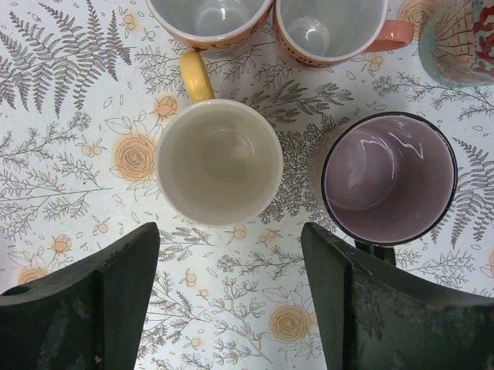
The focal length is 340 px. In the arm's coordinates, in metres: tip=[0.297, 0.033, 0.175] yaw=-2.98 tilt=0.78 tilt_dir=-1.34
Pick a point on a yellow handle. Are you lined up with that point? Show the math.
Yellow handle: pixel (193, 67)
Spot straight below the gripper: (240, 202)
Error right in the image ≈ -0.027 m
Error up in the image ≈ 0.089 m
Image right, in the arm's axes = (cos(yaw), sin(yaw)) = (cos(-2.98), sin(-2.98)) = (-0.987, -0.161)
Image up, in the arm's axes = (-sin(yaw), cos(yaw)) = (0.161, -0.987)
Move = error right · image right + error up · image up = -0.027 · (-0.987, -0.161) + 0.089 · (0.161, -0.987) = (0.041, -0.083) m
Goal = tip + move = (0.297, 0.033) + (0.041, -0.083) = (0.338, -0.050) m
Distance to move = √(0.041² + (-0.083)²) = 0.093 m
Lined up (within 0.02 m)? 0.093 ≥ 0.02, so no
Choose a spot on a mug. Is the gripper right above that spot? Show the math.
Mug: pixel (218, 150)
Spot straight below the gripper: (240, 202)
Error right in the image ≈ -0.023 m
Error up in the image ≈ 0.038 m
Image right, in the arm's axes = (cos(yaw), sin(yaw)) = (cos(-2.98), sin(-2.98)) = (-0.987, -0.161)
Image up, in the arm's axes = (-sin(yaw), cos(yaw)) = (0.161, -0.987)
Move = error right · image right + error up · image up = -0.023 · (-0.987, -0.161) + 0.038 · (0.161, -0.987) = (0.029, -0.034) m
Goal = tip + move = (0.297, 0.033) + (0.029, -0.034) = (0.326, -0.001) m
Distance to move = √(0.029² + (-0.034)²) = 0.045 m
Lined up (within 0.02 m)? 0.045 ≥ 0.02, so no
